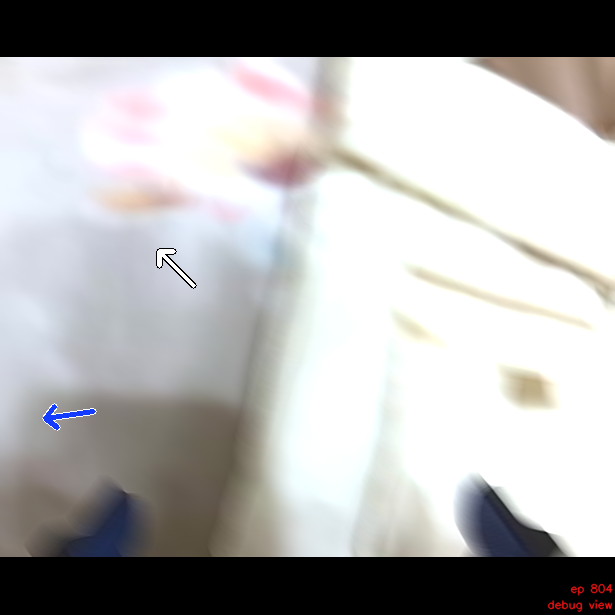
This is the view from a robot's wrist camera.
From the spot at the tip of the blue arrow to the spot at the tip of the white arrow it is 10.1 cm.
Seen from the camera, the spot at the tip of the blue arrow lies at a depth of 13.0 cm.
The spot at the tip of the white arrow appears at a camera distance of 20.1 cm.
